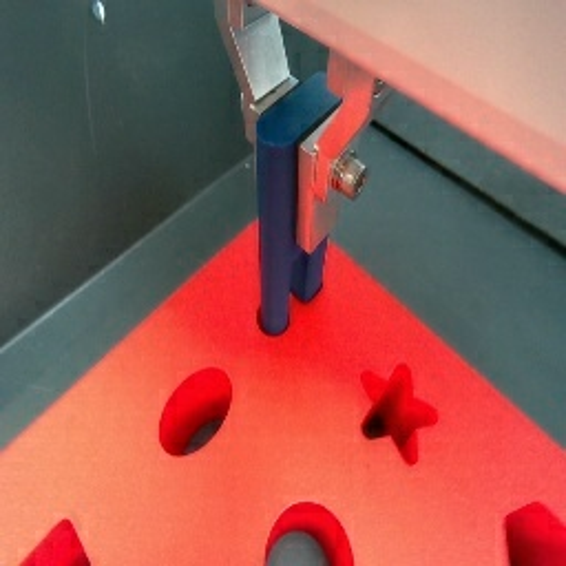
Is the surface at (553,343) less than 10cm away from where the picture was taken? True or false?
False
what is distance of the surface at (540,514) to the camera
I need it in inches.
Around 5.8in
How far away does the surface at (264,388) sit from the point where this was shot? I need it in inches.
Around 6.5in
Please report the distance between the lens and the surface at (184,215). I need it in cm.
Around 28.8cm
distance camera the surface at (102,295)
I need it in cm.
Around 24.7cm
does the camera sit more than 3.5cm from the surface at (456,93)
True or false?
True
